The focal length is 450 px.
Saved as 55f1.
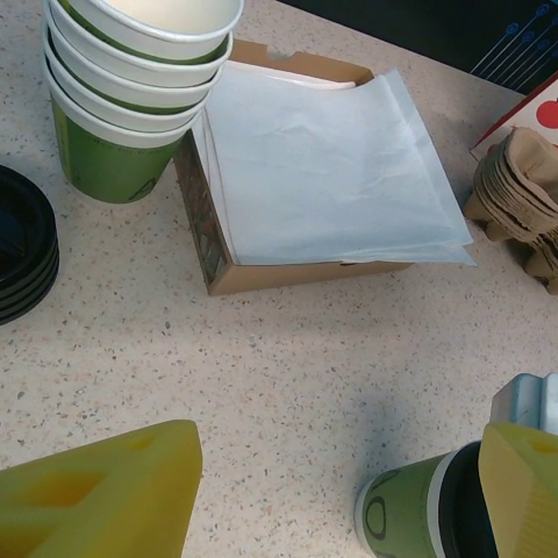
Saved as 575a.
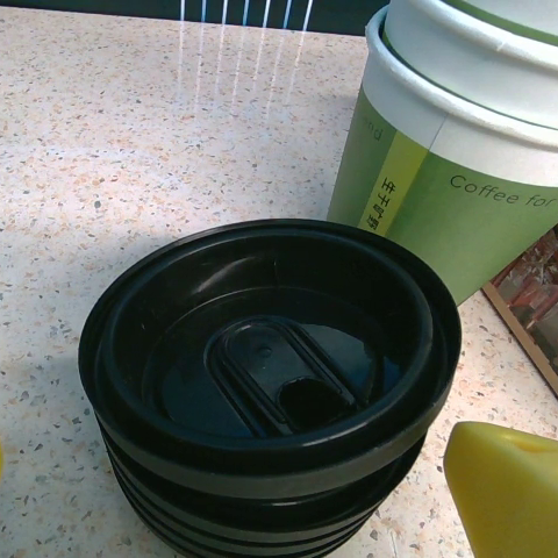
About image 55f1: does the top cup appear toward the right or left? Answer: Left.
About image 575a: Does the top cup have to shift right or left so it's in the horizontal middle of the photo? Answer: Left.
